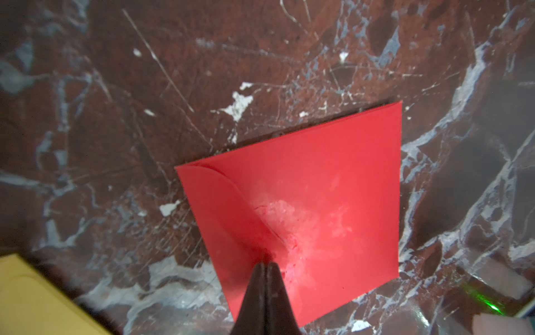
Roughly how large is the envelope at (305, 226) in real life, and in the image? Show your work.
True size ≈ 11.1 cm
Edges: (209, 255), (399, 199)
Size in pixels = sqrt((399 - 209)^2 + (255 - 199)^2) = 198 px
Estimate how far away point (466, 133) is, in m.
0.12
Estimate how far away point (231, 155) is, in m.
0.08
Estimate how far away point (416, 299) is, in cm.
14.5
